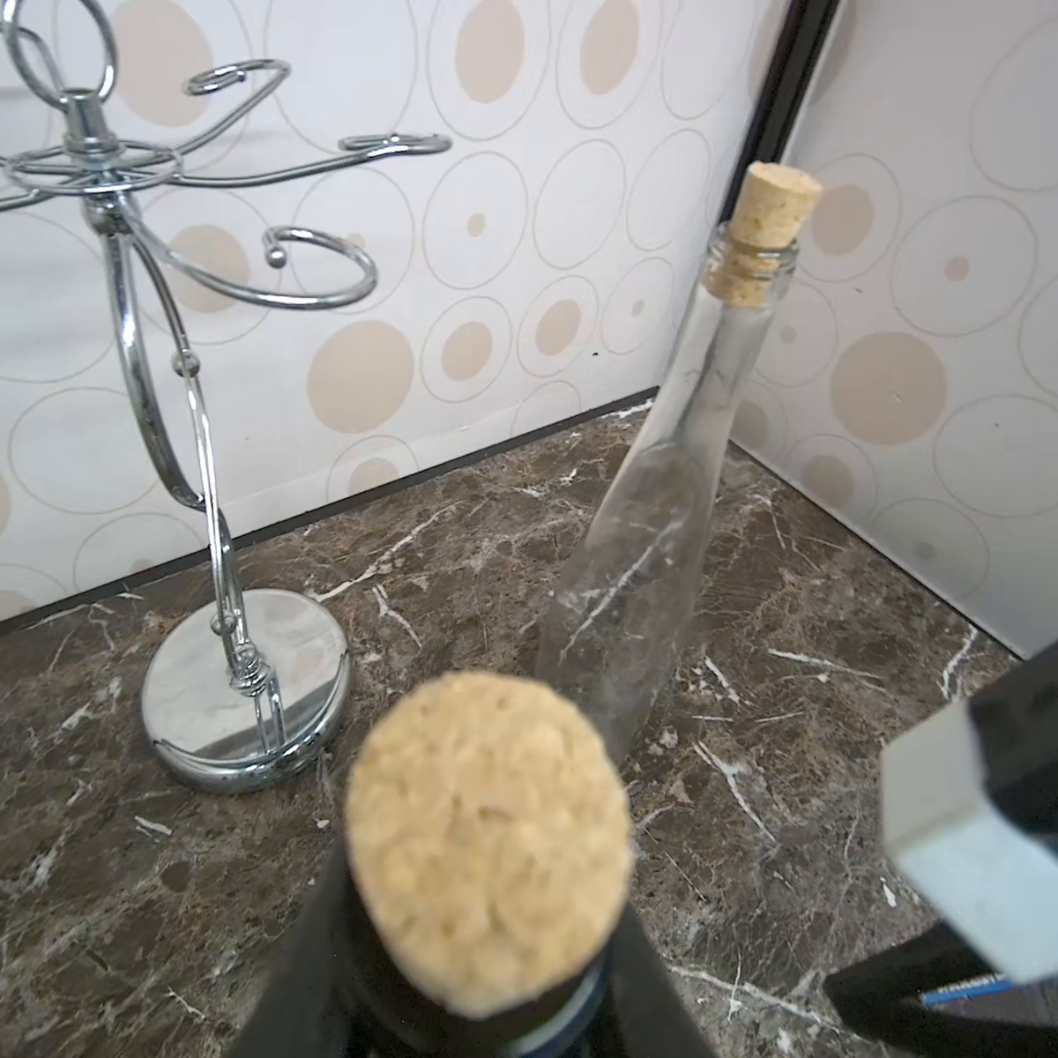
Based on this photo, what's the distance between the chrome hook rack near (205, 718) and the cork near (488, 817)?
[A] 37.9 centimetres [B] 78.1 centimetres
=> A
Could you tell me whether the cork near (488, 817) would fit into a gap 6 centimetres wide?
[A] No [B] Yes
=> B
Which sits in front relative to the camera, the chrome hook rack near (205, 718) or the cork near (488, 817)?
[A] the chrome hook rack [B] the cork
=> B
